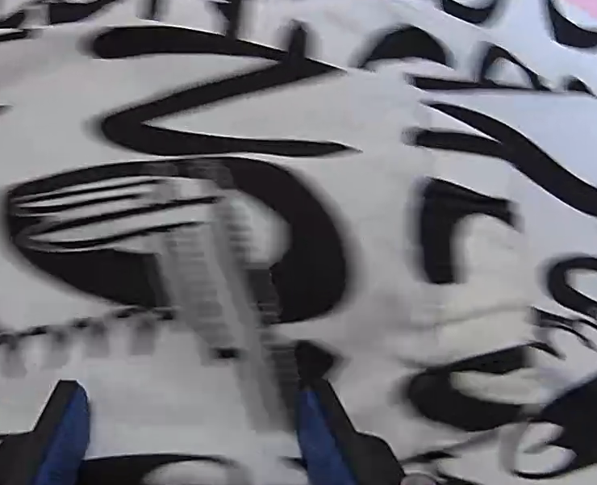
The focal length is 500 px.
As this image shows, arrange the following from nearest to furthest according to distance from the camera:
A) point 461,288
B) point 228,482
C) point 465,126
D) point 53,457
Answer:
1. point 53,457
2. point 228,482
3. point 461,288
4. point 465,126

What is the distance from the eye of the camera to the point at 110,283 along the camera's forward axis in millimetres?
150

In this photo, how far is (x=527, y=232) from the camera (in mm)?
173

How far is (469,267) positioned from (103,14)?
0.212m

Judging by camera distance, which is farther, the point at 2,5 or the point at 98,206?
the point at 2,5

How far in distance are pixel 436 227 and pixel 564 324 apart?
2.27 inches

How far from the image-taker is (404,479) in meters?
0.081

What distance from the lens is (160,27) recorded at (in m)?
0.221

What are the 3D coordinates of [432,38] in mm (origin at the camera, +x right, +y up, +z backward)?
(71, 101, -228)

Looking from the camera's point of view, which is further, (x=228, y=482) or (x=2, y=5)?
(x=2, y=5)

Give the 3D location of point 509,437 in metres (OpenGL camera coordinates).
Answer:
(0.067, -0.057, -0.133)

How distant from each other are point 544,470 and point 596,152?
144 mm

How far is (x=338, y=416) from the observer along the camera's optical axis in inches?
4.11

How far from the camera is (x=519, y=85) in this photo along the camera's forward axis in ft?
0.707

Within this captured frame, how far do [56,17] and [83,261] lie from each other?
0.512 ft

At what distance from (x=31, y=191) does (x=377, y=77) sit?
15.5 cm

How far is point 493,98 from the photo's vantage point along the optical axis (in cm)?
21.0

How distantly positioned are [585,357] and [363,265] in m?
0.086

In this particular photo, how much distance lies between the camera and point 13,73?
0.660 feet

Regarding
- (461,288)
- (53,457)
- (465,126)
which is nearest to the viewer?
(53,457)

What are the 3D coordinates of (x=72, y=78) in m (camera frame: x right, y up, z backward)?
(-0.100, 0.077, -0.200)

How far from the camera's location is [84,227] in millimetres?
160

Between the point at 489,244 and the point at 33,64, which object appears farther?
the point at 33,64
